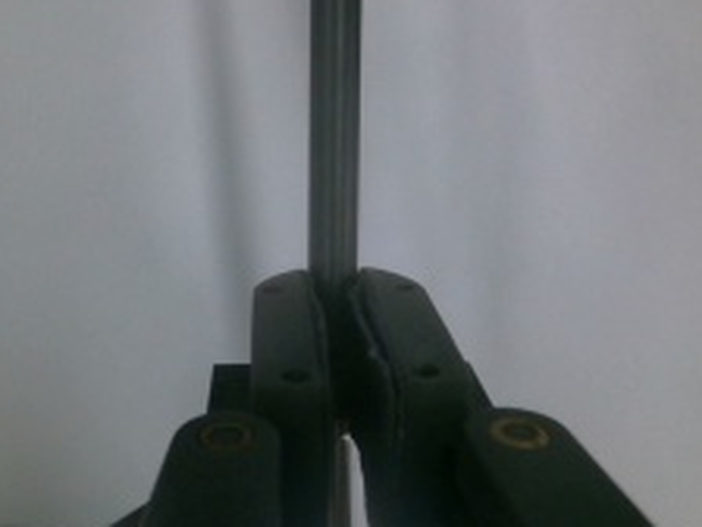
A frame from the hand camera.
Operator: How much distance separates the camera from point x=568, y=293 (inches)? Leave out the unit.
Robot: 7.1
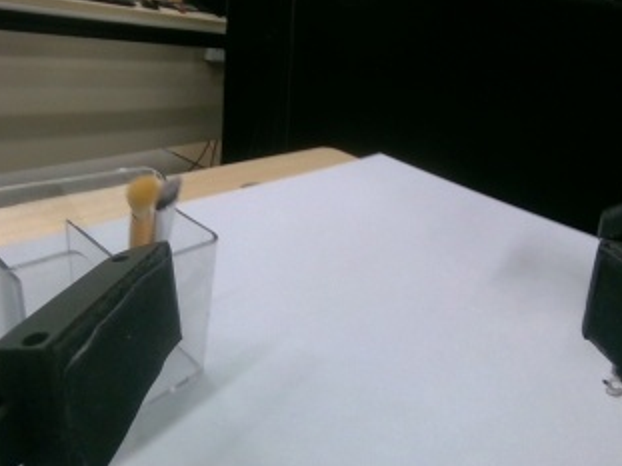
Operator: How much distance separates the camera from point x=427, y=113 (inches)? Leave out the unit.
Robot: 51.4
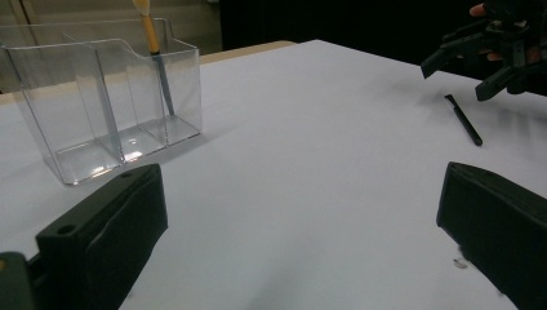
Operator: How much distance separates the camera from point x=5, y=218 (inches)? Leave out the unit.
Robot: 7.3
